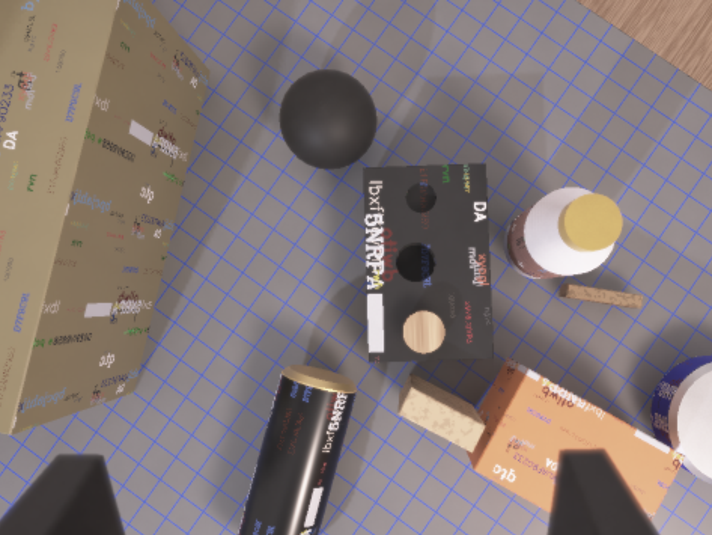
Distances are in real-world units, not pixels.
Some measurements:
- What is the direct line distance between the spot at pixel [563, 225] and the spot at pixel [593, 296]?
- 12 centimeters.
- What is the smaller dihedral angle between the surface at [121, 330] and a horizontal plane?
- 90 deg.
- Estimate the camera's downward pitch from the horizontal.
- 84 deg.
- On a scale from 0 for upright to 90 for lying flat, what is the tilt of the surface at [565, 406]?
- 90 deg.
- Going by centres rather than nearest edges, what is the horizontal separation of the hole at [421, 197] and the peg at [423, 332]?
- 9 centimeters.
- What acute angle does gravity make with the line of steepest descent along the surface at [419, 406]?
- 90 deg.
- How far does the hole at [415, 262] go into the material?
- 2 centimeters.
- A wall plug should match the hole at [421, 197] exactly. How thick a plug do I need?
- 2 centimeters.
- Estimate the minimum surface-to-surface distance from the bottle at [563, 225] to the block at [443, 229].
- 2 centimeters.
